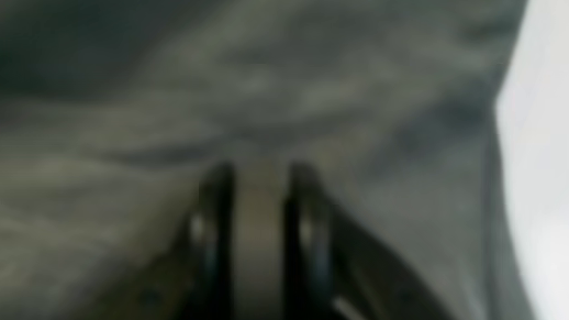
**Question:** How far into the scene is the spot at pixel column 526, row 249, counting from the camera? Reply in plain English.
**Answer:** It's 13.8 centimetres away.

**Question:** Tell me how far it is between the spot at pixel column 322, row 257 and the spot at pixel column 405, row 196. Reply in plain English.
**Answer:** 4.8 centimetres

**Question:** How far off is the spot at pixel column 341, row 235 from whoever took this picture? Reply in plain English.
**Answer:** Maybe 9.4 centimetres.

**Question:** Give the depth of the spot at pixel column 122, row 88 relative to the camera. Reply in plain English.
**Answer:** That's 14.4 centimetres.

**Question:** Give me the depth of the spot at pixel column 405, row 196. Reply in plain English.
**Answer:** It's 13.3 centimetres away.

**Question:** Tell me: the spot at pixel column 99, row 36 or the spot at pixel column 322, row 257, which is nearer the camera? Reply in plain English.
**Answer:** The nearer one is the spot at pixel column 322, row 257.

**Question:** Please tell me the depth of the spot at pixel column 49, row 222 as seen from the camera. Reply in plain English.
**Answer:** Estimated at 13.0 centimetres.

